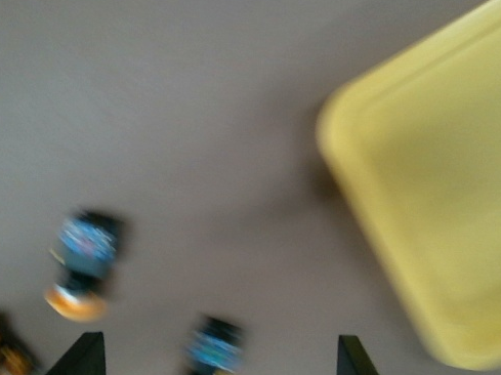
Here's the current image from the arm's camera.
In image coordinates, the yellow buttons located at (85, 259) lies on the following side of the gripper: left.
In image terms, the vertical direction the yellow buttons located at (85, 259) must move to reach the yellow tray located at (474, 188) is up.
From the camera's view, the yellow tray located at (474, 188) is located, with respect to the hand, on the right.
